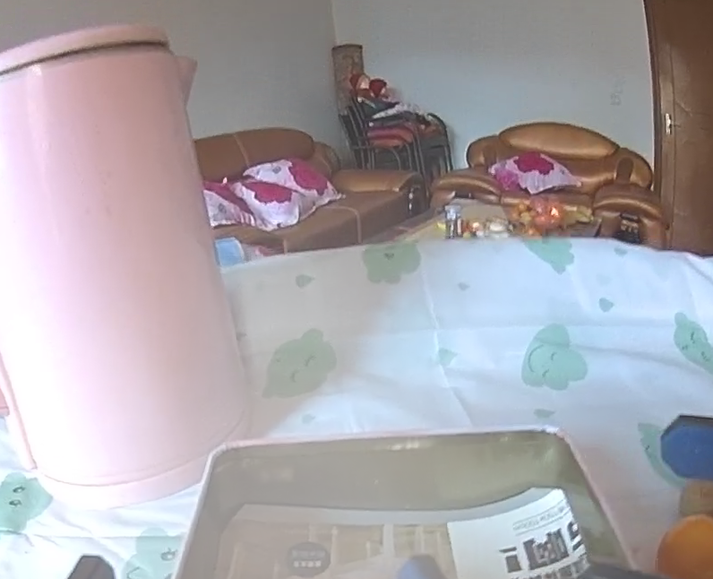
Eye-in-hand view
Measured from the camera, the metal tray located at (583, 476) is 18.7 cm away.
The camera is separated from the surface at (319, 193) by 306.5 cm.
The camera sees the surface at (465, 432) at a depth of 21.4 cm.
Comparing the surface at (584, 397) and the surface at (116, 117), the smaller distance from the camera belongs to the surface at (116, 117).
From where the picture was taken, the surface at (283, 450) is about 21.4 cm away.
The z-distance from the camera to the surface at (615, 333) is 38.3 cm.
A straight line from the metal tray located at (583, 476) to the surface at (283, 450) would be 12.1 cm long.
